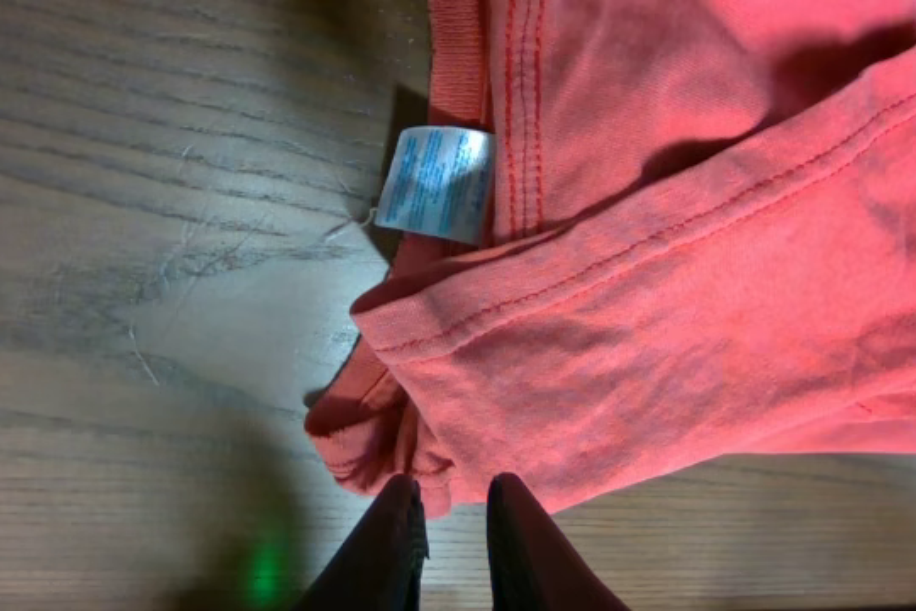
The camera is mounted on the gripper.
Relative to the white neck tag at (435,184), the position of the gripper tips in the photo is lower.
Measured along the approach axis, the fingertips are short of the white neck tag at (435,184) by 76 mm.
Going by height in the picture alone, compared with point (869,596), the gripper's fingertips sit higher.
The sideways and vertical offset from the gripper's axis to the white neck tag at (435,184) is 4 mm left and 37 mm up.
